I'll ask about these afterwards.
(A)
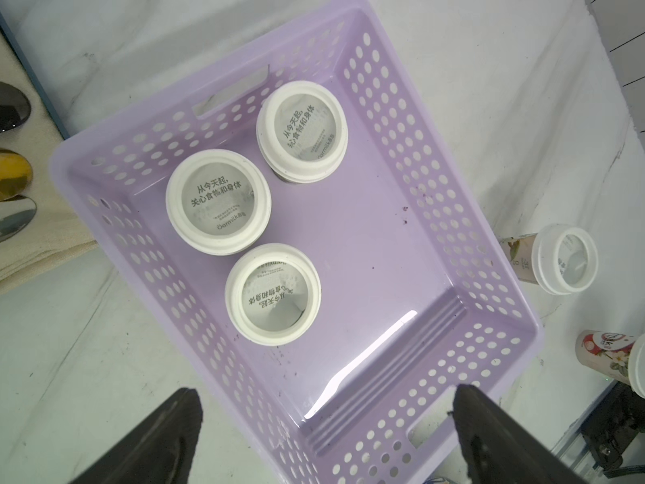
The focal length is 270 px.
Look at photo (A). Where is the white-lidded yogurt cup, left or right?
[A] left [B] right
A
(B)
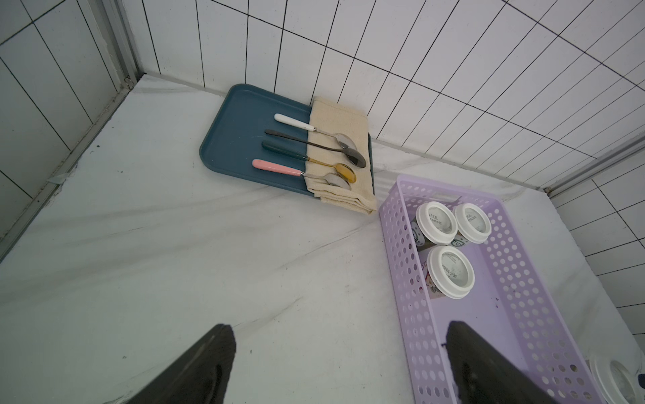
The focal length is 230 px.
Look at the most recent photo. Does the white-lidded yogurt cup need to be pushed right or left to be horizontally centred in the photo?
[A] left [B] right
A
